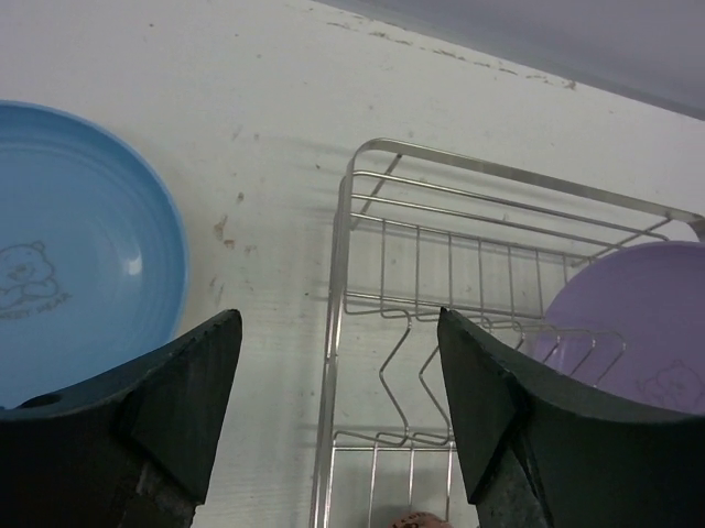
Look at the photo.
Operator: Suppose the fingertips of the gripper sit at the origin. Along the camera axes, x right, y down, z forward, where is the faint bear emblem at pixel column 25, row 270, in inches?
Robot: (-7.5, -0.9, 4.2)
